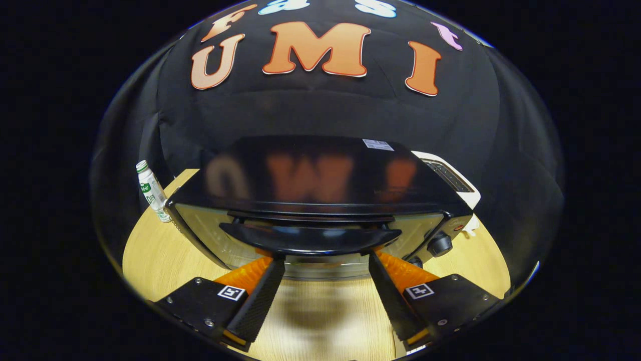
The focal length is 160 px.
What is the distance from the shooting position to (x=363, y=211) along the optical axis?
0.12 m

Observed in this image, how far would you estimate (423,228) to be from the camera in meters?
0.13

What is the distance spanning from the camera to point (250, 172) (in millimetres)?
149

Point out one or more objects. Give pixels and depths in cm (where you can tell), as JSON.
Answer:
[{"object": "toaster oven", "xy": [320, 200], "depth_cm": 12.2}, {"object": "white toaster", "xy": [450, 175], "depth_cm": 27.7}, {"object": "wooden table", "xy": [154, 260]}, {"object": "small bottle", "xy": [152, 192]}]

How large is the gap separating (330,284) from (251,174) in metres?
0.23

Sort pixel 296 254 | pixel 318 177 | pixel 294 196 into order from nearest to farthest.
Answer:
pixel 296 254
pixel 294 196
pixel 318 177

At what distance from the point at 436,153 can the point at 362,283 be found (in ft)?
2.20

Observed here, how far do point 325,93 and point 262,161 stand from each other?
44.2 centimetres

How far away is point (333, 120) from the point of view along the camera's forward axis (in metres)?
0.52

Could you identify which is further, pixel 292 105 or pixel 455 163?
pixel 455 163

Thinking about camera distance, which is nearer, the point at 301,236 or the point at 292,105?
the point at 301,236

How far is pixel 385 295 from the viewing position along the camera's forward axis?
8.3 cm

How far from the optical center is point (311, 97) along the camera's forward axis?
1.539ft

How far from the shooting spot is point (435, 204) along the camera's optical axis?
126 mm

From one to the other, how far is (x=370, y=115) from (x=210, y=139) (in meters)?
0.66

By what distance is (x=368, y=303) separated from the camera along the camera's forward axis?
0.645 feet

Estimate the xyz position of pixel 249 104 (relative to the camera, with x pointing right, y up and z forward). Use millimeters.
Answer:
(-272, 342, 472)

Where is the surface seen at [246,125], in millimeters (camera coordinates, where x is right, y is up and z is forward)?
(-298, 265, 526)
